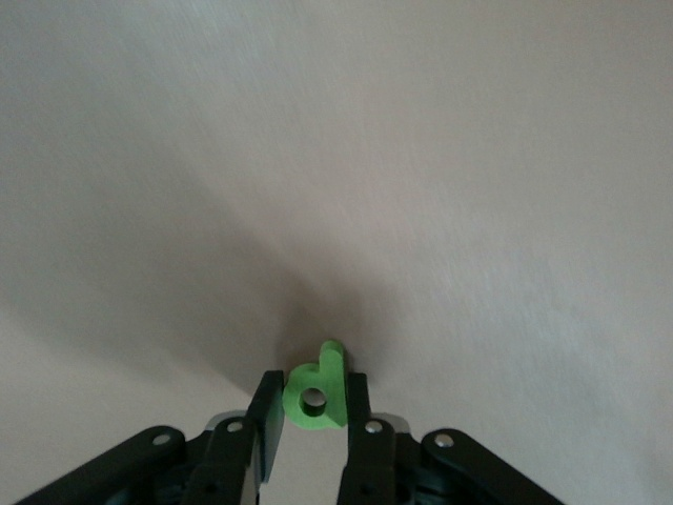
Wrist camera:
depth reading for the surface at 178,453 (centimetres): 10.8
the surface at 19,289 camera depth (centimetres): 15.3
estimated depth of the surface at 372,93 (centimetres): 14.0
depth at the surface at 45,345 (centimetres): 15.8
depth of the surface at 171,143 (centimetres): 14.3
